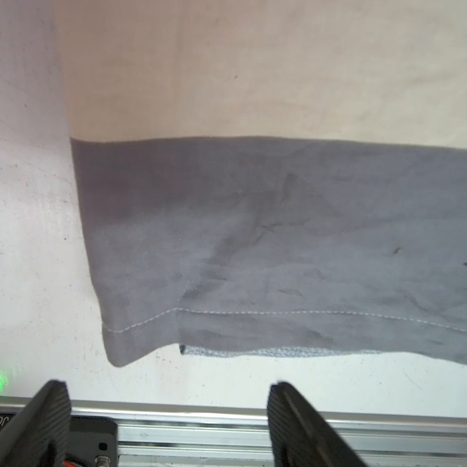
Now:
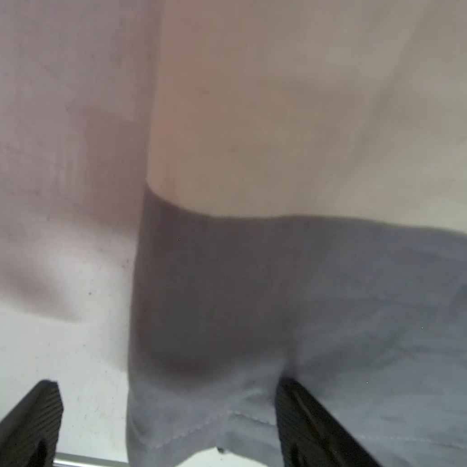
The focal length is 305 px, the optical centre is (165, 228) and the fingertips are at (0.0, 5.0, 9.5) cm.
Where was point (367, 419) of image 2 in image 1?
[268, 293]
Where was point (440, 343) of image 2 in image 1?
[287, 217]
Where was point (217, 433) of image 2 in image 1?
[171, 330]
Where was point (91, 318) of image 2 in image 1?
[70, 260]
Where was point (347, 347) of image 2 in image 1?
[232, 234]
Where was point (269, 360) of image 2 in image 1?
[186, 255]
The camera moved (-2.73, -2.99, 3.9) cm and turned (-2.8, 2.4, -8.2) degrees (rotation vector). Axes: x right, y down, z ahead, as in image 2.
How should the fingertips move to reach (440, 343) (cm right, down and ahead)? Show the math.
Match in image 1: (287, 217)
Lens distortion: small
Without the rotation = (287, 217) rotated by (2.8, -2.4, 8.2) degrees = (274, 219)
Parallax in x = 274 - 440 = -166 px
Pixels from centre = 274 - 165 = 109 px
Depth = (focal length * move right - pixels from centre * move ahead) / parallax = (305 * (-2.73) - 109 * 3.9) / (-166) = (-832.65 - 425.1) / (-166) = -1257.75 / (-166) = 7.6 cm
Right of the camera ≈ 6.9 cm
Down from the camera ≈ 2.7 cm
From the fingertips = (right, down, depth) - fingertips = (6.9, 2.7, 7.6) - (0.0, 5.0, 9.5) = (6.9, -2.3, -1.9) cm
Between the fingers? no
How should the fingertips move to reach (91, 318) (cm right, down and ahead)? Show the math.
Match in image 1: (70, 260)
Lens distortion: small
Without the rotation = (70, 260) rotated by (2.8, -2.4, 8.2) degrees = (54, 230)
Parallax in y = 230 - 318 = -88 px
Pixels from centre = 230 - 228 = 2 px
Depth = (focal length * move down - pixels from centre * move ahead) / parallax = (305 * (-2.99) - 2 * 3.9) / (-88) = (-911.95 - 7.8) / (-88) = -919.75 / (-88) = 10.5 cm
Right of the camera ≈ -2.5 cm
Down from the camera ≈ 2.9 cm
From the fingertips = (right, down, depth) - fingertips = (-2.5, 2.9, 10.5) - (0.0, 5.0, 9.5) = (-2.5, -2.1, 1.0) cm
Between the fingers? no
